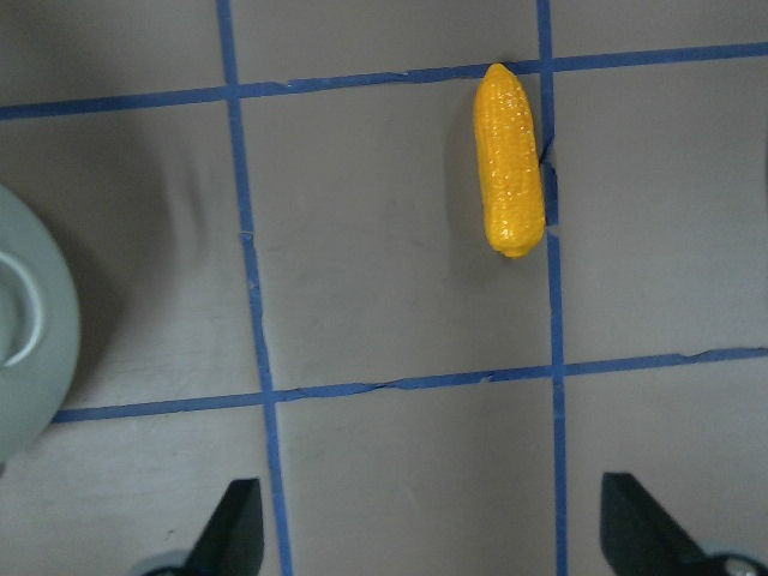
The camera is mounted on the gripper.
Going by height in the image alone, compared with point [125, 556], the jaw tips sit higher.
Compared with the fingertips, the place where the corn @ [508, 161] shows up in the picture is higher.
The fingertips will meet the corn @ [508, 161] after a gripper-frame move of 2.8 in right, 4.9 in up and 9.4 in forward.
